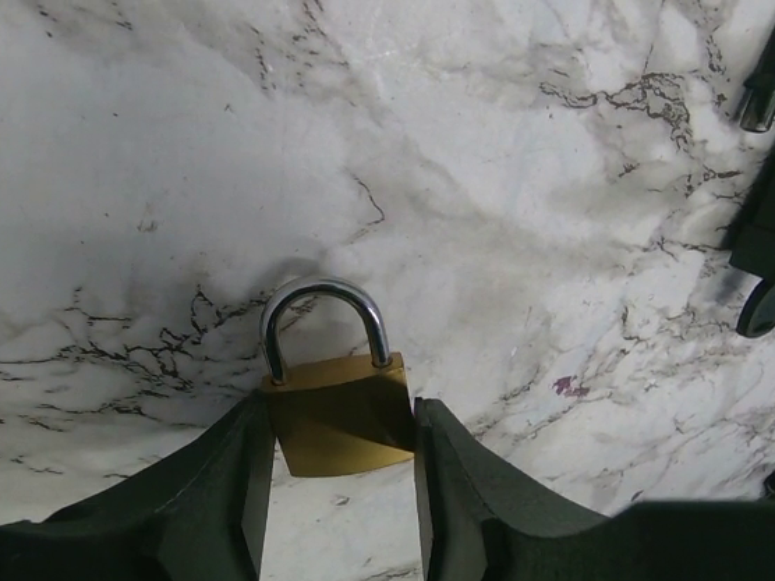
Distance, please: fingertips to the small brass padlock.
7 millimetres
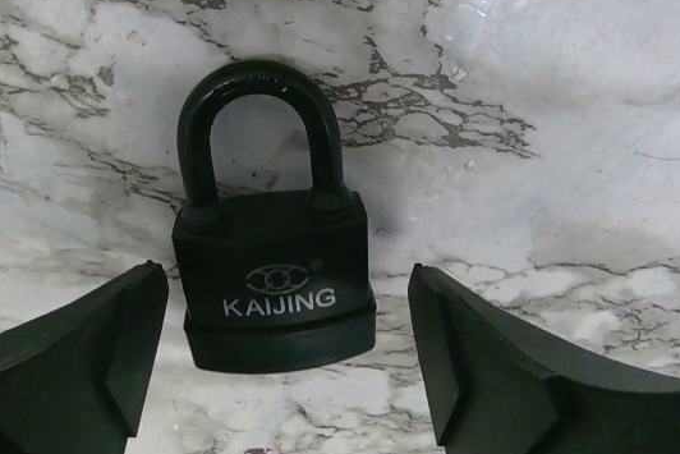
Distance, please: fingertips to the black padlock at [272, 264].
19 millimetres
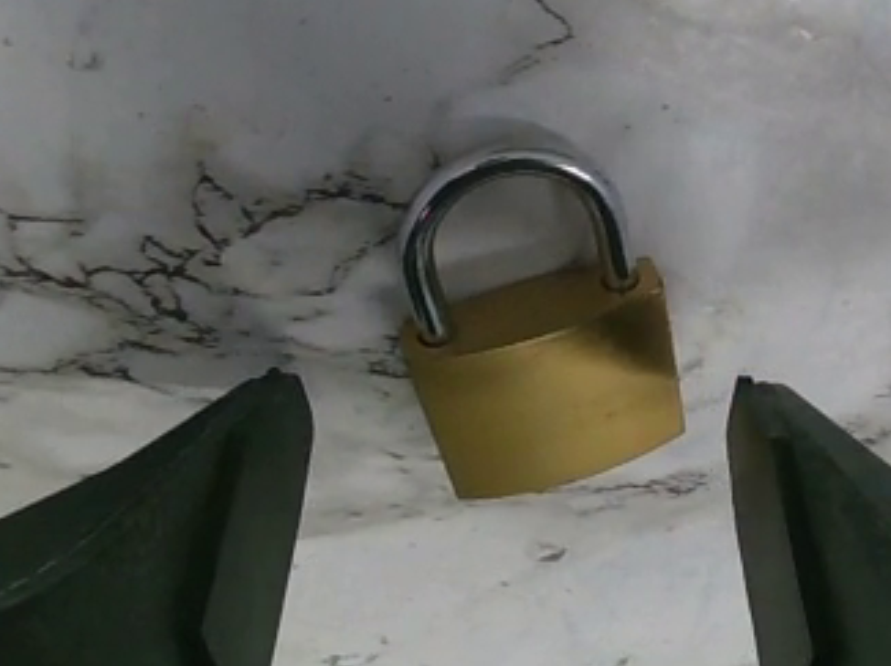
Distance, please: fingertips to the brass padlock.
6 millimetres
